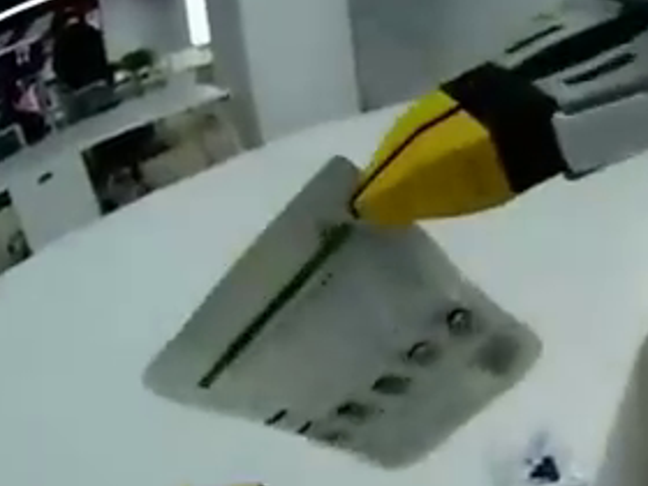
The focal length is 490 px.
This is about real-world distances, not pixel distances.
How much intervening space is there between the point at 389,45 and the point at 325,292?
328.3 cm

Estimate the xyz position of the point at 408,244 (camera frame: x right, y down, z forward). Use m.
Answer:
(0.031, 0.000, 0.178)

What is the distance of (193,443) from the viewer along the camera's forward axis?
401 mm

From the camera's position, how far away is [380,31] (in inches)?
123.81

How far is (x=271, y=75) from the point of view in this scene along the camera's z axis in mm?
2652

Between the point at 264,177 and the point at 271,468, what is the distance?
678 millimetres

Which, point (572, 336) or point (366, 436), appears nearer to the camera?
point (366, 436)

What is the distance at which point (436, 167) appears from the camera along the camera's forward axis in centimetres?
14.0

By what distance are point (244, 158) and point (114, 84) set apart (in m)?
2.640

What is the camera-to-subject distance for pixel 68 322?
640mm

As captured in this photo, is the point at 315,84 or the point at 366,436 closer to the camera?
the point at 366,436

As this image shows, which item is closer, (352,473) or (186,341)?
(186,341)

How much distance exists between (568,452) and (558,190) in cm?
47.1

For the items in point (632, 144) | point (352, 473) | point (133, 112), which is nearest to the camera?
point (632, 144)

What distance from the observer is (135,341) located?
561 mm

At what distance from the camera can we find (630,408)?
0.166 m

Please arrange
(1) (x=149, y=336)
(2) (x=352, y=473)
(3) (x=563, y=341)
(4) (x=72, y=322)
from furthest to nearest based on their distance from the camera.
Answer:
(4) (x=72, y=322) > (1) (x=149, y=336) > (3) (x=563, y=341) > (2) (x=352, y=473)

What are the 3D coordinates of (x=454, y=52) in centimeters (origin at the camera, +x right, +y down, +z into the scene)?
(74.9, -119.4, 280.2)

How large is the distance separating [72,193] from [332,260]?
2.224 metres

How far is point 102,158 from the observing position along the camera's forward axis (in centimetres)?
299.7

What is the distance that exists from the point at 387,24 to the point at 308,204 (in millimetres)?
3270

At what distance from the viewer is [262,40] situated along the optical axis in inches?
99.70

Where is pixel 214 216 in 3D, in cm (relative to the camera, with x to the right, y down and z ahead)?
(-19.4, -4.7, 84.4)
